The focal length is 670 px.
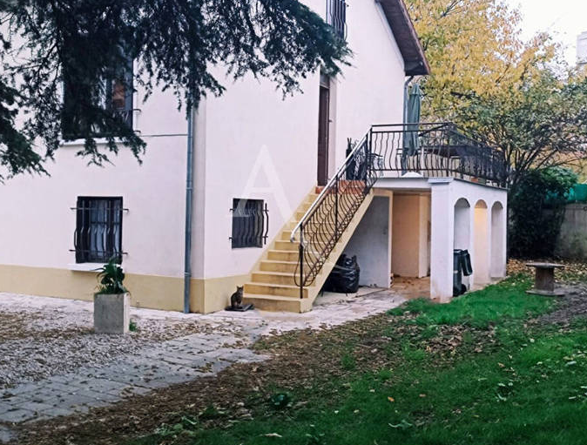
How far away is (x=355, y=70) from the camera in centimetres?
1563

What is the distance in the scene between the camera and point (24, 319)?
10.2 m

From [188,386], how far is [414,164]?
958 cm

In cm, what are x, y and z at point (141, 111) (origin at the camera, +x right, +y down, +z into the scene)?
(-260, -190, 1144)

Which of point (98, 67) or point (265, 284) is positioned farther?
point (265, 284)

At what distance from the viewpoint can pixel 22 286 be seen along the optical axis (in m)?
13.0

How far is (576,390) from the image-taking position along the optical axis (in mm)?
5511

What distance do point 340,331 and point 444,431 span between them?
463 centimetres

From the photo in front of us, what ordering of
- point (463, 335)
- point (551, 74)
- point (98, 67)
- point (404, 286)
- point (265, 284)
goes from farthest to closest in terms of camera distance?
point (551, 74) > point (404, 286) > point (265, 284) > point (463, 335) > point (98, 67)

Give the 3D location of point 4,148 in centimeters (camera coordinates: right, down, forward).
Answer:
(-279, -72, 646)

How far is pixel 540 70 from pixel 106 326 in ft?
58.9

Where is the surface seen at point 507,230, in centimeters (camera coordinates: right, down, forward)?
(584, 21, 1839)

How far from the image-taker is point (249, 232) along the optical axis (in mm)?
12096

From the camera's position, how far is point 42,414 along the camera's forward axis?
5.50 m

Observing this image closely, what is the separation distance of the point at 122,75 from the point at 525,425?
14.9ft

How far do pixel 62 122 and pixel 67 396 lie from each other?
252 cm

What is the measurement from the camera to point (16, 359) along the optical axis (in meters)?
7.44

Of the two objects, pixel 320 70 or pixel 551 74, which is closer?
pixel 320 70

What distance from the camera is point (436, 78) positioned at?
23483 millimetres

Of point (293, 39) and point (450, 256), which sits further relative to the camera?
point (450, 256)

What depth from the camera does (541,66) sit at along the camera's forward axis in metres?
22.8

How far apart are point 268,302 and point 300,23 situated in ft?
20.5

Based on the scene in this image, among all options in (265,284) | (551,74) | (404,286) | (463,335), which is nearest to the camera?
(463,335)
